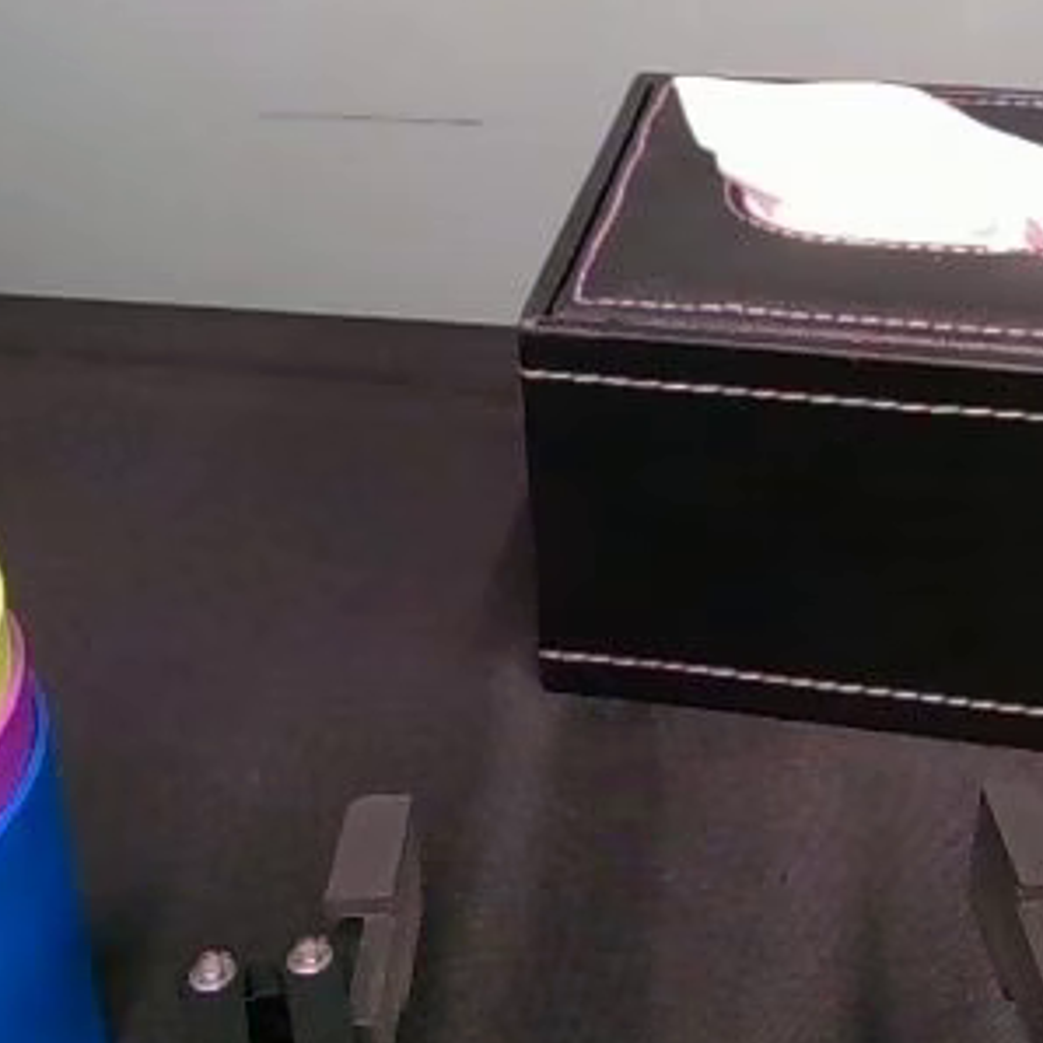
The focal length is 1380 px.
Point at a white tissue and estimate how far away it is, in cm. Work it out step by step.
Location: (841, 159)
Edge pixels: (962, 245), (970, 119)
Size in pixels = √((970 − 962)² + (245 − 119)²) = 126 px
Actual size ≈ 2.7 cm
Depth = focal length × actual size / size in pixels = 1380 × 2.7 / 126 = 29.6 cm
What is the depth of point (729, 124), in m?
0.287
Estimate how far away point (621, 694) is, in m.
0.304
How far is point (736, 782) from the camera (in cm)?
28.6
